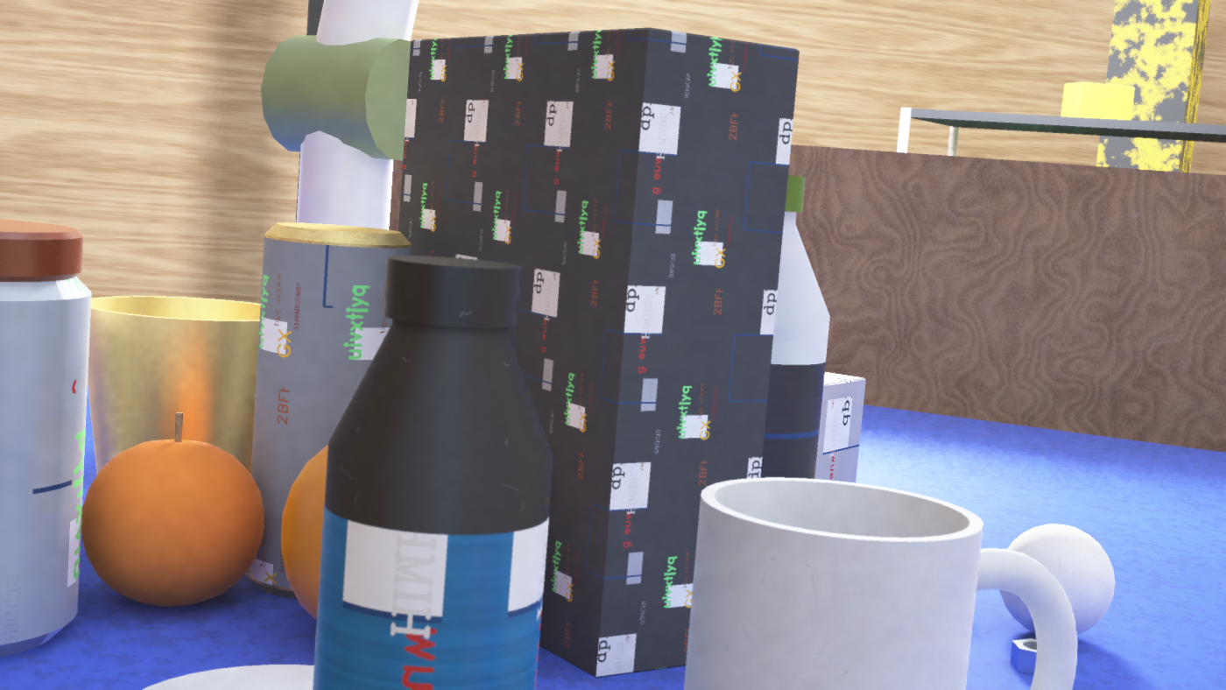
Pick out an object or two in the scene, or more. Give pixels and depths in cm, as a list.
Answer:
- box [617, 287]: 49.8 cm

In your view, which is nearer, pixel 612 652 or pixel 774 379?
pixel 612 652

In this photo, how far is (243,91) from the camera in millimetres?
3338

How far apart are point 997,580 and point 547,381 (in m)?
0.195

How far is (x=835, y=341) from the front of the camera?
1.220 m

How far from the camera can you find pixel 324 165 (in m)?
0.871

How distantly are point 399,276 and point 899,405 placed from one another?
904 millimetres

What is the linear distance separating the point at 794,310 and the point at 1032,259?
0.647m

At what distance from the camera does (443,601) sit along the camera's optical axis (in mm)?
336

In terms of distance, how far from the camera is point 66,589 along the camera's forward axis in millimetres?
498

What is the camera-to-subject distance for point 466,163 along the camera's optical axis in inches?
22.85

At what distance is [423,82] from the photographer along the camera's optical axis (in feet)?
1.998

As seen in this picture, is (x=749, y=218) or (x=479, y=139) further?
(x=479, y=139)

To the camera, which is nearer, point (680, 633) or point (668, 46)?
point (668, 46)

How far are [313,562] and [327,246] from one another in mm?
118

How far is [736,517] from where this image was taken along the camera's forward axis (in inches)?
13.79

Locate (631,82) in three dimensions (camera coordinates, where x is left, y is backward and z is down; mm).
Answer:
(-6, -492, -82)

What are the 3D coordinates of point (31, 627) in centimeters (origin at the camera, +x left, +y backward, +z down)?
(17.9, -48.3, 8.7)
